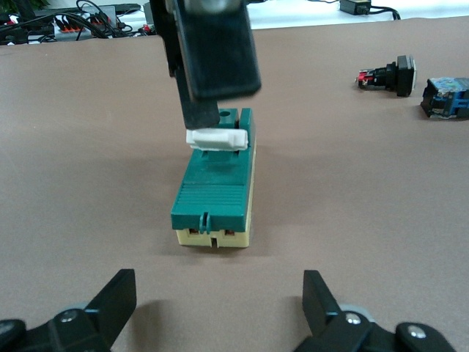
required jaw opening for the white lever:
1.4 centimetres
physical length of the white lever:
4.1 centimetres
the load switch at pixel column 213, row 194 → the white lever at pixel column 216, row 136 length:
3.7 centimetres
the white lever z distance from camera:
18.1 centimetres
